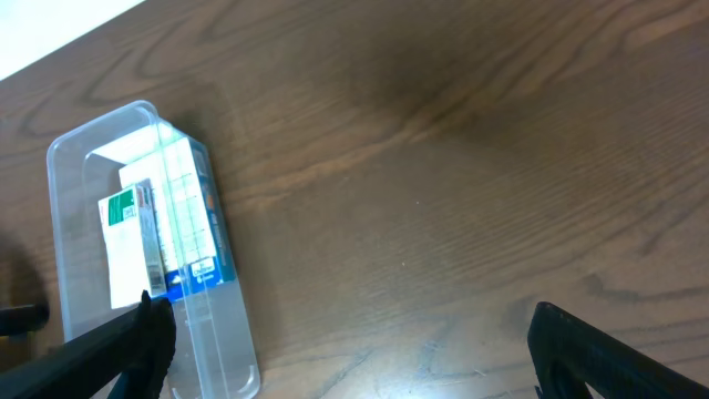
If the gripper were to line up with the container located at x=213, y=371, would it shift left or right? Left, judging by the image.
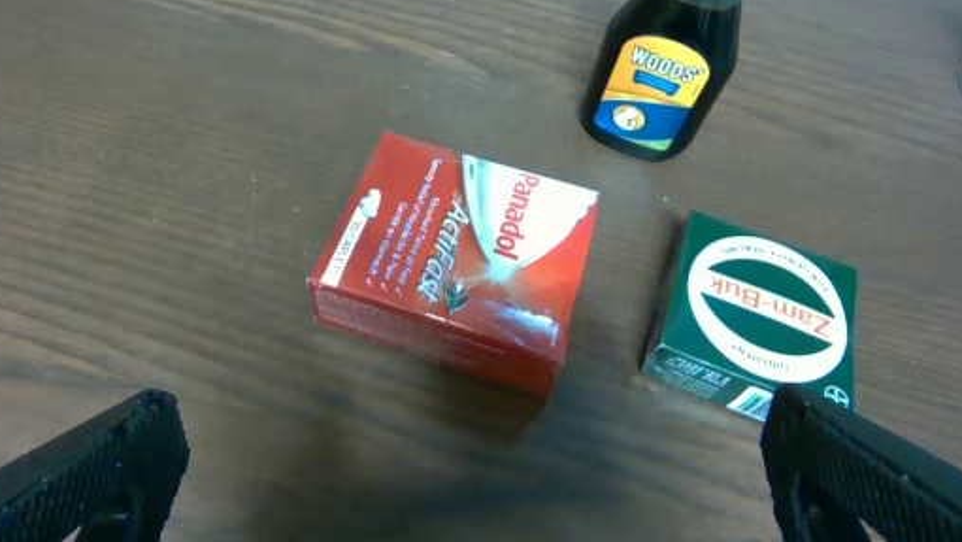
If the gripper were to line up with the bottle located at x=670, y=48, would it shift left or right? Right, judging by the image.
